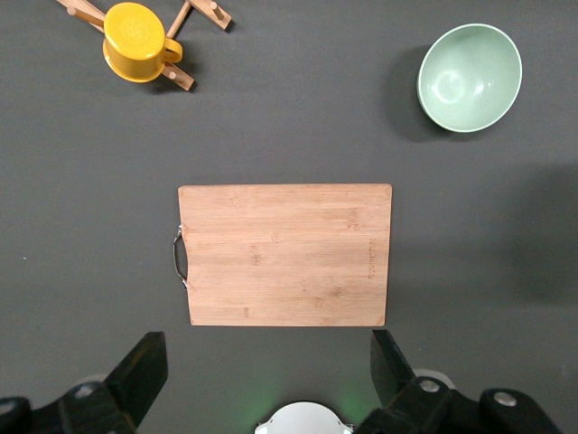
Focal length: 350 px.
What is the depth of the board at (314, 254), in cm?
56.7
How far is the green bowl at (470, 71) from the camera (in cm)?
47.5
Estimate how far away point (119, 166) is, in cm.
55.1
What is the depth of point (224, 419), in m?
0.655
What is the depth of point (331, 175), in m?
0.546
